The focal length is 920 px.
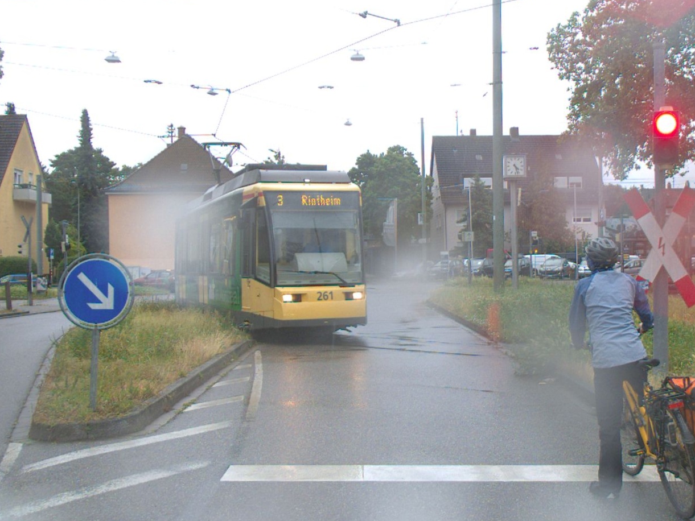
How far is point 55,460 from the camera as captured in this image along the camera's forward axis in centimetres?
846

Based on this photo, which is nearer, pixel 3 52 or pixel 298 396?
pixel 298 396

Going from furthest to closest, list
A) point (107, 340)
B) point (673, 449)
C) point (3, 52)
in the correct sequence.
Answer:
point (3, 52)
point (107, 340)
point (673, 449)

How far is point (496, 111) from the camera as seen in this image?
26.1 meters

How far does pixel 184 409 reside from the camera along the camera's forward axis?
9358mm

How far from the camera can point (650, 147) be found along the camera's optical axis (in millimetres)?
38827

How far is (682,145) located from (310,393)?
3024 cm

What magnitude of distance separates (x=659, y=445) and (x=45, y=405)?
5840mm

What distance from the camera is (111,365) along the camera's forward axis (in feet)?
36.8

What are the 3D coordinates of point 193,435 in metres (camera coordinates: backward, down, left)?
(-8.63, 1.55, 1.42)

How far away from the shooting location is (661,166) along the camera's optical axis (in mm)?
41795

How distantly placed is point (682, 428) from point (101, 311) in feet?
18.2

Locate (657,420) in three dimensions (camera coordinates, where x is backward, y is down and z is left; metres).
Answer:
(-5.76, 0.98, -1.98)

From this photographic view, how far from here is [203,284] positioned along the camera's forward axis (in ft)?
29.4

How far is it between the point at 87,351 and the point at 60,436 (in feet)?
16.0

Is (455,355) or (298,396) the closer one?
(298,396)

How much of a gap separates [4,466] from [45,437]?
402 mm

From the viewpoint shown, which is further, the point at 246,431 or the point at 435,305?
the point at 435,305

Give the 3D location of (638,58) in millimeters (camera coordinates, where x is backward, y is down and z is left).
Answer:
(-30249, -6467, -9749)

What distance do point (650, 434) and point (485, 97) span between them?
890 inches

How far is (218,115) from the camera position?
8.85 m

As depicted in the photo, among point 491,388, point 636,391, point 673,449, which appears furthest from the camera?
point 491,388

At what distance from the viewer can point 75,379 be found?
35.6 feet
